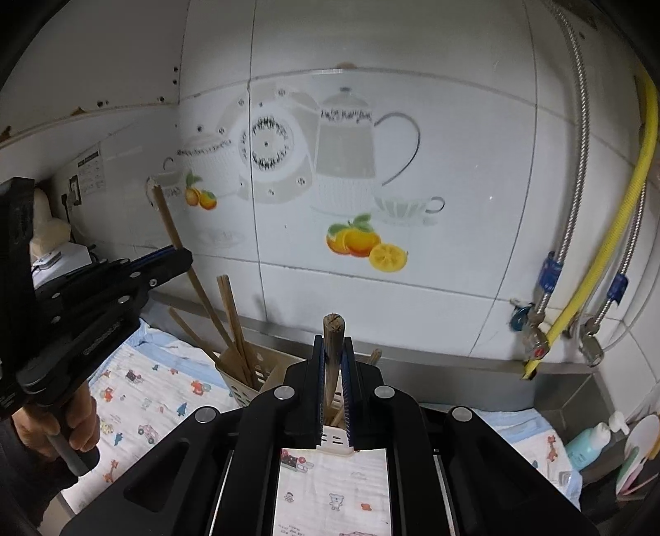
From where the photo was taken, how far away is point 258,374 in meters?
0.352

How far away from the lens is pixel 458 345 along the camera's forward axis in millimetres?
337

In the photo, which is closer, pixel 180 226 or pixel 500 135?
pixel 500 135

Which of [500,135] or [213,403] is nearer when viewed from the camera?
[500,135]

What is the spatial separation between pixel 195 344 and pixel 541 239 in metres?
0.608

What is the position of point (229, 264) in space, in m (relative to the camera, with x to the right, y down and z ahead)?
(-0.154, -0.025, 0.371)

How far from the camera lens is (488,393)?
34.0 cm

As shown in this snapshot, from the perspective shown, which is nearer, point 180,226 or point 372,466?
point 372,466

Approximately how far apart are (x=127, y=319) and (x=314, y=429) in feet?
0.359

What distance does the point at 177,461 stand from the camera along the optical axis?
0.146ft

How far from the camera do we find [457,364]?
1.091 ft

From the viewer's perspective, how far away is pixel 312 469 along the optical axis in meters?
0.294

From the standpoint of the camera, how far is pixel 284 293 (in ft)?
1.220

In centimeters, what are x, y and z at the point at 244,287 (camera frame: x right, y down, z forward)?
(-13.4, 1.1, 38.7)

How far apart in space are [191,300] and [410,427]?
0.485 m

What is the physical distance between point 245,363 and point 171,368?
0.766ft

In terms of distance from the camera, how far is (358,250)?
306 millimetres
